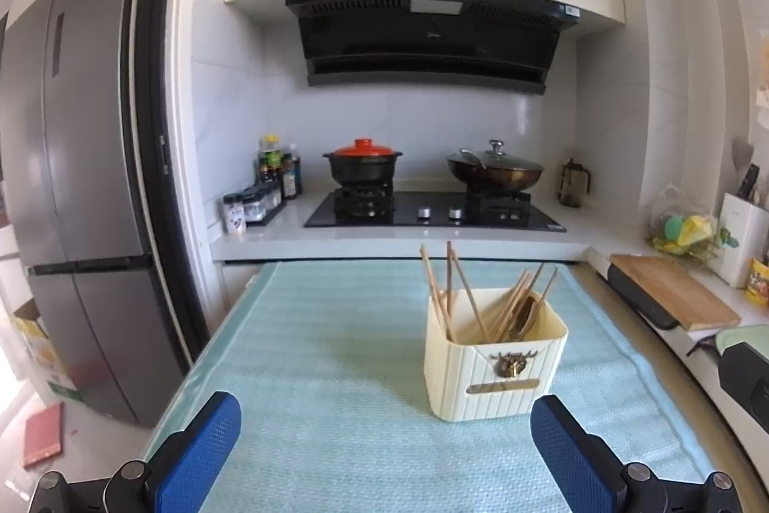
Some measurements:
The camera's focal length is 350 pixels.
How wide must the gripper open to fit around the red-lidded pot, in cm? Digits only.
19.9
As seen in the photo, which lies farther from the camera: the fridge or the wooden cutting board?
fridge
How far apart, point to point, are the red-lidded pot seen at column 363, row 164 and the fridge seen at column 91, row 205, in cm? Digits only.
83.5
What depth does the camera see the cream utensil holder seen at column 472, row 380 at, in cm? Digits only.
37.9
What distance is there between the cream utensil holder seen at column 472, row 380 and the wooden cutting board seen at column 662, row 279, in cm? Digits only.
57.8
